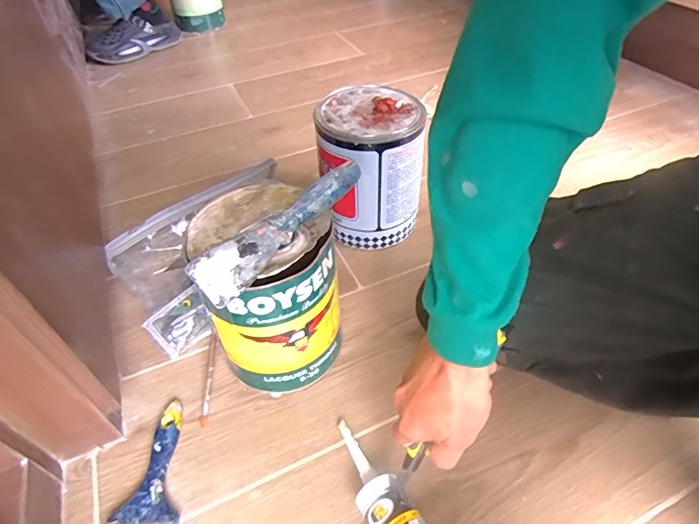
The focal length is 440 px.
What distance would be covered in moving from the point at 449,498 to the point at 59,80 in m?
0.981

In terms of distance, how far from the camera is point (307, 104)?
110.5 cm

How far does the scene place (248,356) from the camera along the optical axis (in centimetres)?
51.1

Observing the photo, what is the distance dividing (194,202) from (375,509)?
525 mm

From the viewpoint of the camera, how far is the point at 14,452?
42.9 cm

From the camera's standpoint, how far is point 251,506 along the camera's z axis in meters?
0.472

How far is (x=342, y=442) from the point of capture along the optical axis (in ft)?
1.685

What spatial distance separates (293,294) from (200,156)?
0.635m

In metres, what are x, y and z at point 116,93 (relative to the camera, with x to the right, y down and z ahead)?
(-0.619, -0.448, 1.174)

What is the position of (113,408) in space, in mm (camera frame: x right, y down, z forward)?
(-259, 161, 484)

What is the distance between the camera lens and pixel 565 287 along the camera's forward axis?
0.431 meters

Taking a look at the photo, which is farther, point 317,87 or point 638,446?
point 317,87

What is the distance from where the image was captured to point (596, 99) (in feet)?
0.843

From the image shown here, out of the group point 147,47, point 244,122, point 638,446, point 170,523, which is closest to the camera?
point 170,523

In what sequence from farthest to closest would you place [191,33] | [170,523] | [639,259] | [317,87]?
[191,33] > [317,87] > [170,523] > [639,259]

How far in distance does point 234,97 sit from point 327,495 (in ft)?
3.280

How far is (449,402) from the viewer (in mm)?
345

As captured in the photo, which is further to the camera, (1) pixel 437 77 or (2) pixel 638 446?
(1) pixel 437 77

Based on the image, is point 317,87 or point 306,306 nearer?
point 306,306

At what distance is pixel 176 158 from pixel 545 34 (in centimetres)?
87.4

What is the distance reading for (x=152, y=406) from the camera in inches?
21.95

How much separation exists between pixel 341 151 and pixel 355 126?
0.039 metres

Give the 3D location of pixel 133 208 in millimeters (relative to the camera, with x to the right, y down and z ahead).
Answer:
(-413, -103, 844)
